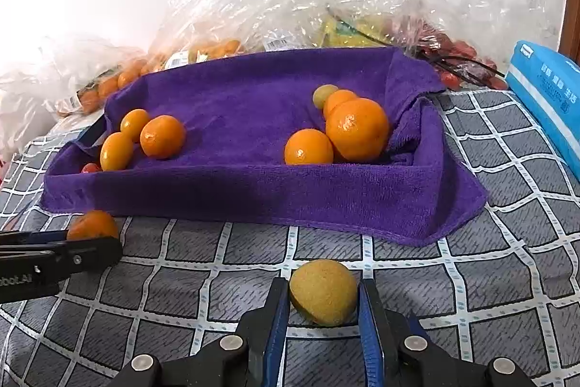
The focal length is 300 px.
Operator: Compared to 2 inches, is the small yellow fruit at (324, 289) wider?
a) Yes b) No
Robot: b
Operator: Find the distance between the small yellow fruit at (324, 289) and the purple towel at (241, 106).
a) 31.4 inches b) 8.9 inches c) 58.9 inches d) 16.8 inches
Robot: b
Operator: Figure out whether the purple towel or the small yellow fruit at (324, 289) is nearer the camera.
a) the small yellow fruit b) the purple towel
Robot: a
